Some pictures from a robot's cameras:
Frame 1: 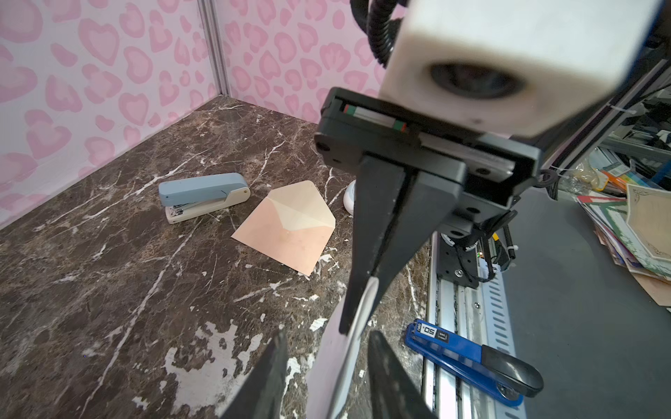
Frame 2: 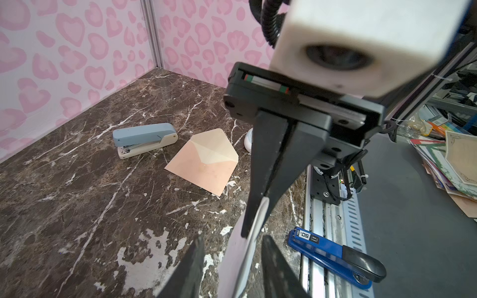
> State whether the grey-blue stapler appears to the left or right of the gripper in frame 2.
left
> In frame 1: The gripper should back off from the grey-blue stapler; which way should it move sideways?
right
